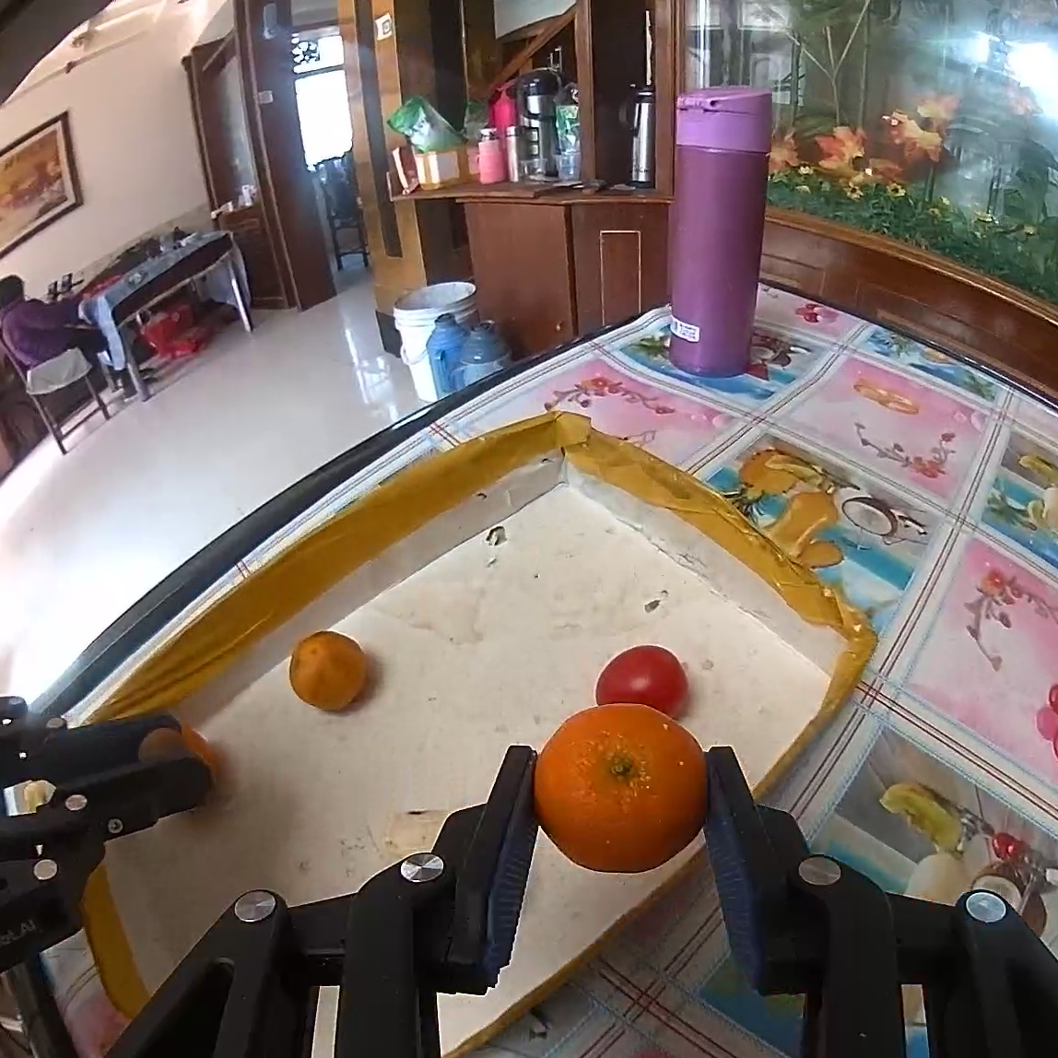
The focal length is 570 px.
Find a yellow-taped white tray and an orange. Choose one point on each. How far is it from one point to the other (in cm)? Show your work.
Yellow-taped white tray: at (471, 470), depth ~ 25.1 cm
Orange: at (620, 800), depth ~ 9.9 cm
Difference in the image plane ~ 12.1 cm
Depth difference = 25.1 - 9.9 = 15.2 cm
Straight-line distance = sqrt(difference in the image plane**2 + depth difference**2) = sqrt(12.1**2 + 15.2**2) = 19.4 cm
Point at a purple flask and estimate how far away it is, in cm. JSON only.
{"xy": [720, 230], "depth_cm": 30.9}
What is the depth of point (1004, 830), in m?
0.174
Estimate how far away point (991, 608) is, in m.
0.246
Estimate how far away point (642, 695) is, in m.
0.194
